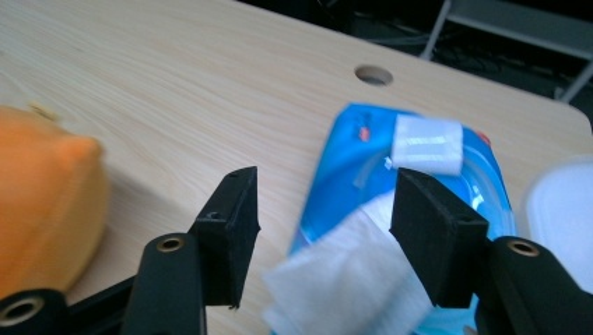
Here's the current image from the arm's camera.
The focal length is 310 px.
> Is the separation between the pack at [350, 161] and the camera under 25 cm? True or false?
true
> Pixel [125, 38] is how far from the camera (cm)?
The camera sees pixel [125, 38] at a depth of 40.1 cm.
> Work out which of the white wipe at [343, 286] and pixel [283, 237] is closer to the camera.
In this photo, of the white wipe at [343, 286] and pixel [283, 237], the one closer to the camera is the white wipe at [343, 286].
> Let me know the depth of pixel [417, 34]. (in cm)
In camera coordinates, pixel [417, 34] has a depth of 193.8 cm.
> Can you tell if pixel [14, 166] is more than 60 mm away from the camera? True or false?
true
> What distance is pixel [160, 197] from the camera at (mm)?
The camera sees pixel [160, 197] at a depth of 238 mm.
